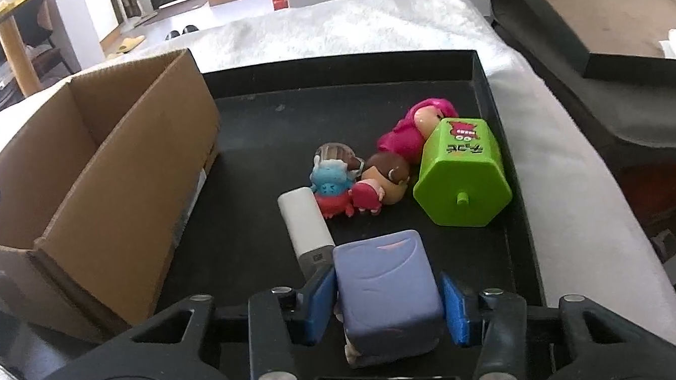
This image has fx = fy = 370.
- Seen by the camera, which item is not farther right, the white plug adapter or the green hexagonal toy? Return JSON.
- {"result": "the white plug adapter"}
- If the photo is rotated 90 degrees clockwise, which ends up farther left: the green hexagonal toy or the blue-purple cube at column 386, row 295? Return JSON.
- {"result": "the blue-purple cube"}
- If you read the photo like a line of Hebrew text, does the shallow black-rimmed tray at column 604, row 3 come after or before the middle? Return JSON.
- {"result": "before"}
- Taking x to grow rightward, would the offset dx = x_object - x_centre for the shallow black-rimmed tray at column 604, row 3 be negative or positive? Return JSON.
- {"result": "positive"}
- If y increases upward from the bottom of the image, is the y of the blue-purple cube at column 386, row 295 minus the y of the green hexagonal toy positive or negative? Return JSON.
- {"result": "negative"}
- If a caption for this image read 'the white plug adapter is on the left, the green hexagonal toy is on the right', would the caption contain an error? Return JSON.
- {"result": "no"}
